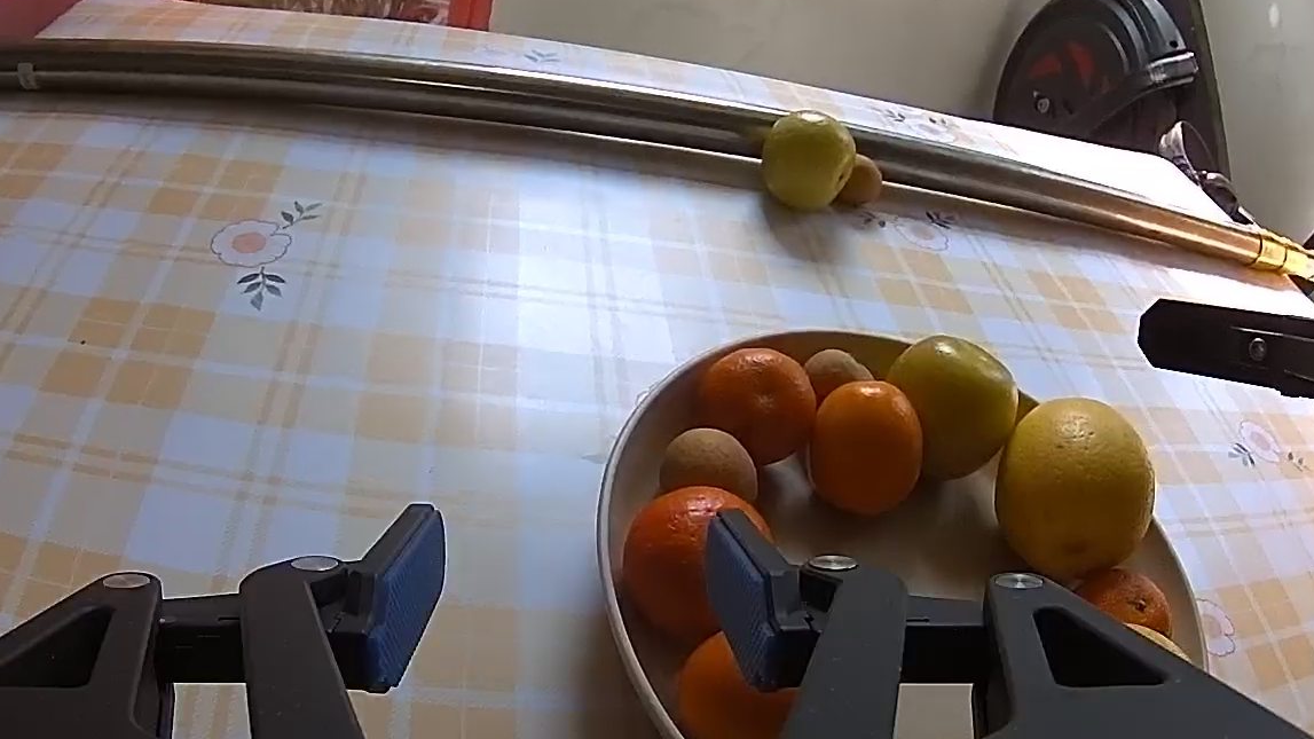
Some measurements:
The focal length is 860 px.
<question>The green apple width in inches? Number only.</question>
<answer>1.7</answer>
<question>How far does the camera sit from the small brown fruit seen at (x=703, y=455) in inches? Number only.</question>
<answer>9.0</answer>
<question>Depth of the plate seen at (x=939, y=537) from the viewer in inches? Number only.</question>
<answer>9.9</answer>
